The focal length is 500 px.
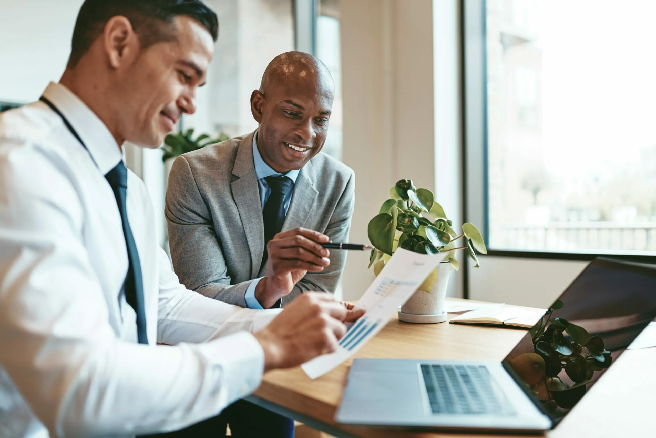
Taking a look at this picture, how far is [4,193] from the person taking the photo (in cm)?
63

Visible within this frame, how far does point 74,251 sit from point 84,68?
33 cm

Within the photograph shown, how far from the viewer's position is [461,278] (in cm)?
247

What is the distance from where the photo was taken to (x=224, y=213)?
1.64m

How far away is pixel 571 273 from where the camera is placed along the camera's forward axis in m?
2.04

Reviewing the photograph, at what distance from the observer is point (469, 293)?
96.2 inches

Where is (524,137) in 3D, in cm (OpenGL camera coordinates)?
(95, 39, -243)

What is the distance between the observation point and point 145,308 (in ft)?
3.06

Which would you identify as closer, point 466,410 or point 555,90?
point 466,410

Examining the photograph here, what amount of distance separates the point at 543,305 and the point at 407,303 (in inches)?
41.6

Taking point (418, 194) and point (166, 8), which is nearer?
point (166, 8)

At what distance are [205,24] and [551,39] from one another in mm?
1960

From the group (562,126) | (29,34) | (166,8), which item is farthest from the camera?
(29,34)

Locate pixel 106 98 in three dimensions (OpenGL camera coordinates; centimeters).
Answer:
(-36, 19, -81)

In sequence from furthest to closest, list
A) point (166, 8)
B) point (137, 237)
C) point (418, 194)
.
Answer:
point (418, 194), point (137, 237), point (166, 8)

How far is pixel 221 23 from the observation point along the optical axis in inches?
175

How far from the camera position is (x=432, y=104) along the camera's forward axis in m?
2.39

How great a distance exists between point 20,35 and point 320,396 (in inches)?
167

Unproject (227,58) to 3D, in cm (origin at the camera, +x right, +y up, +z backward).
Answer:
(-92, 146, -457)

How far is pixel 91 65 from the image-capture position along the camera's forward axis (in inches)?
31.4

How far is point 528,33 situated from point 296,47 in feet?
5.49

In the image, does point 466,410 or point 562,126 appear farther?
point 562,126

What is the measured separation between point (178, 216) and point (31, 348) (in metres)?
1.07
